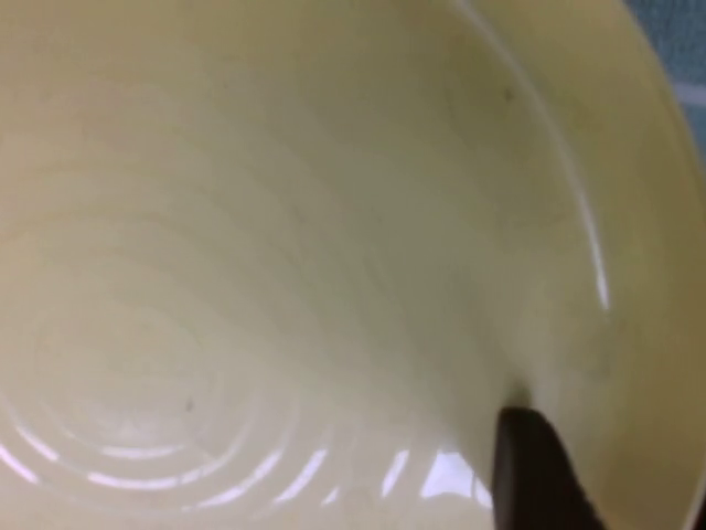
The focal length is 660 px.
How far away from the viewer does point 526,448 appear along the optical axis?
9.6 centimetres

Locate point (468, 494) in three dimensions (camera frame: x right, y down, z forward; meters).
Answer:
(0.026, 0.047, 0.144)

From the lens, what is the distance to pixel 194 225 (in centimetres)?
13.1

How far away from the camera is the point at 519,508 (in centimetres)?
8.1

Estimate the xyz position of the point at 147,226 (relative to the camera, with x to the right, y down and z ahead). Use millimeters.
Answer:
(-39, -9, 131)

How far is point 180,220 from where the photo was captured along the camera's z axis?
0.430 ft

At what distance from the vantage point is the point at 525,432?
0.337 ft

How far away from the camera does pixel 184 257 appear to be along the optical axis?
0.132m

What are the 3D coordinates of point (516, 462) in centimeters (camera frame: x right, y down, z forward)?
(2.4, 2.6, 9.2)

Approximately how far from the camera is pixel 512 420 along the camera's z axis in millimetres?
109

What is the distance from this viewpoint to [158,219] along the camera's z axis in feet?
0.430

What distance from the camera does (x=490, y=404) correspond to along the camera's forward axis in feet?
0.459
